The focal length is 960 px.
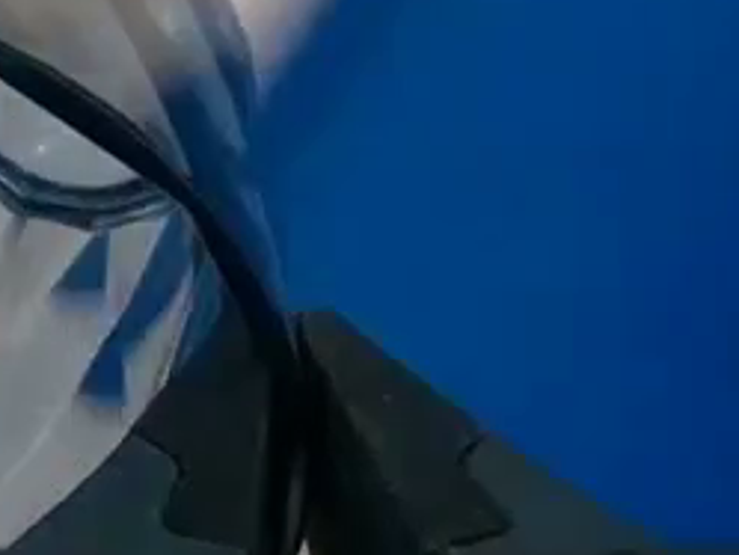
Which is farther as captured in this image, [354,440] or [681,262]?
[681,262]

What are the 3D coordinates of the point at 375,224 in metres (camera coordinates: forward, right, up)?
(0.353, 0.001, 0.020)

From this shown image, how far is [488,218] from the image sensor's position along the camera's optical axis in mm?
357

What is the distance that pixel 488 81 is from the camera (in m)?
0.349

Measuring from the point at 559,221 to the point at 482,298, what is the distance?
3.9cm

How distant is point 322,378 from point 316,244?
0.265 m

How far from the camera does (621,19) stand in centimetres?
35.1

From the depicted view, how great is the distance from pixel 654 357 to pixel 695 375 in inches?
0.65

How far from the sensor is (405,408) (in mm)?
82

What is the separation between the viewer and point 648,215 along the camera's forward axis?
1.191 feet

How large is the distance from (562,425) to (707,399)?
5.3cm

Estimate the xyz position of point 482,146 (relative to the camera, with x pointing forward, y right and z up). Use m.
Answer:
(0.352, 0.039, 0.047)

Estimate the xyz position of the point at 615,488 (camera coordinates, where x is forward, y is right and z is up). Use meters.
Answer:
(0.379, 0.087, -0.076)

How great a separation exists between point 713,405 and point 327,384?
1.047ft

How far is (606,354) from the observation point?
0.370 metres

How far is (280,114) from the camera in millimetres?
342

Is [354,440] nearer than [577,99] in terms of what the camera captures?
Yes

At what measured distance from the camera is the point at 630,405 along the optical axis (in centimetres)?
37.4

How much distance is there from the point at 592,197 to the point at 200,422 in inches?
11.84

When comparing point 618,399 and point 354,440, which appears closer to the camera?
point 354,440

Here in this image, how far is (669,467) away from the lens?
0.380 m
